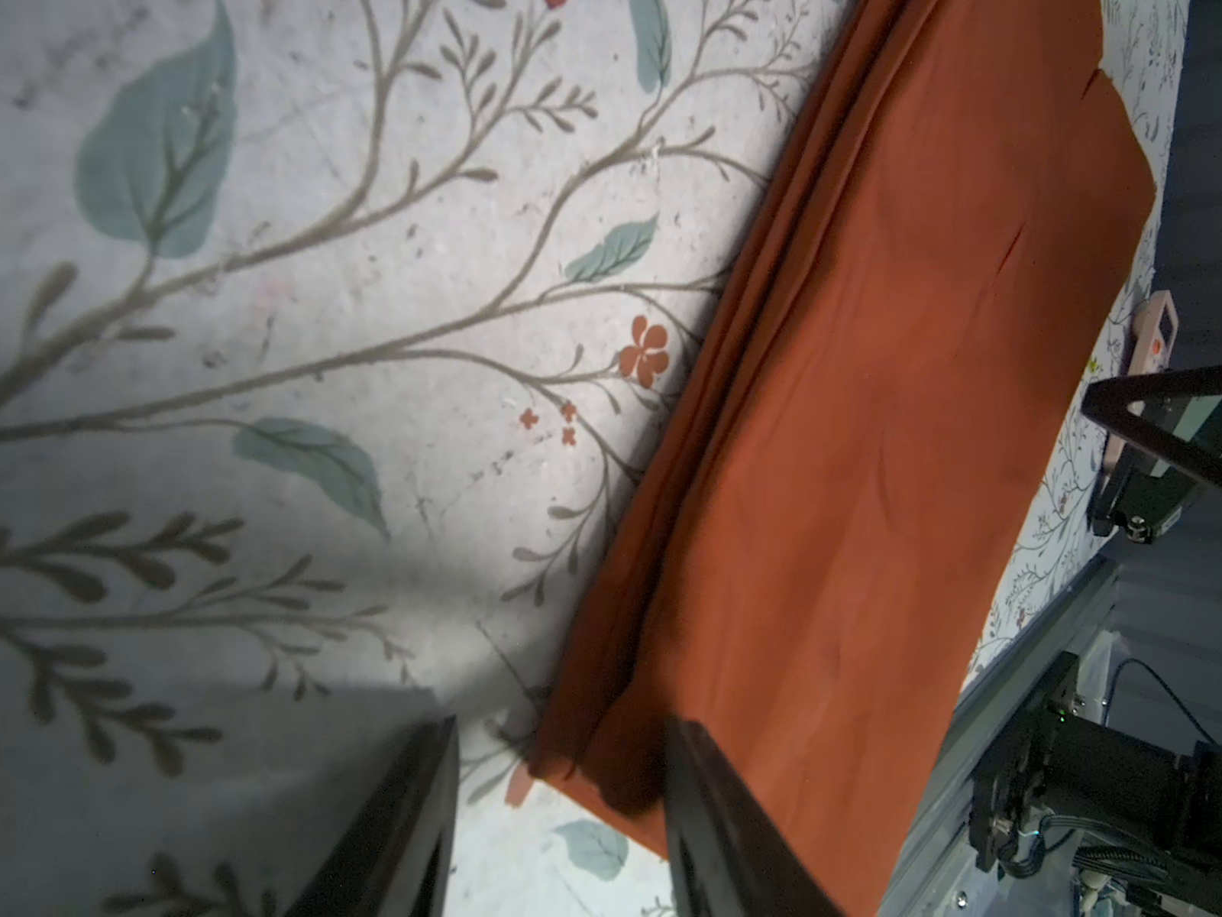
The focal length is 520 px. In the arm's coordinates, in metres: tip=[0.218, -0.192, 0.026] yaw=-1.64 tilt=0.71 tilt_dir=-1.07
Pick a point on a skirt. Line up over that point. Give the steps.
Skirt: pixel (582, 763)
Going straight down, the gripper lands at: (511, 709)
Error right in the image ≈ 0.013 m
Error up in the image ≈ -0.012 m
Image right, in the arm's axes = (cos(yaw), sin(yaw)) = (cos(-1.64), sin(-1.64)) = (-0.069, -0.998)
Image up, in the arm's axes = (-sin(yaw), cos(yaw)) = (0.998, -0.069)
Move = error right × image right + error up × image up = 0.013 × (-0.069, -0.998) + (-0.012) × (0.998, -0.069) = (-0.013, -0.012) m
Target = tip + move = (0.218, -0.192) + (-0.013, -0.012) = (0.205, -0.204) m
Length of the move = √((-0.013)² + (-0.012)²) = 0.018 m
Lined up before moving (within 0.02 m)? 0.018 < 0.02, so yes
